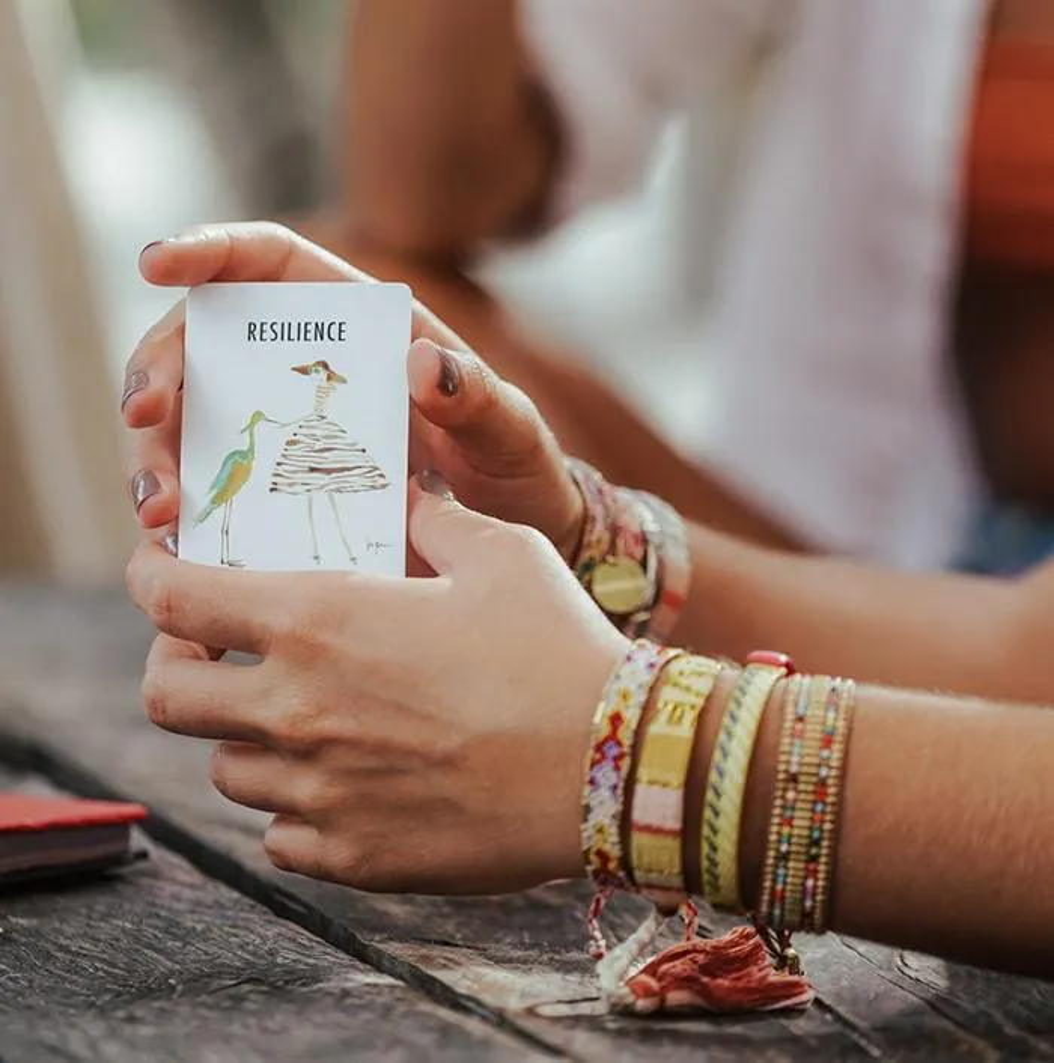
How long is the friendship bracelet at (669,779) please? Round it.

About 6 centimeters.

Please tell me how long the beaded bracelet at (785,803) is. Round it.

About 6 centimeters.

Quick one: is the white card at (297,426) under 3.1 centimeters wide? Reply YES or NO.

NO.

how long is the colorful beaded bracelet at (804,806) actually, not in the image
Round it.

About 7 centimeters.

Tell me the width of the red tassel at (717,977) in the real world. Round it.

About 2 centimeters.

I want to know how far the beaded bracelet at (785,803) is from the camera. Round it.

About 71 centimeters.

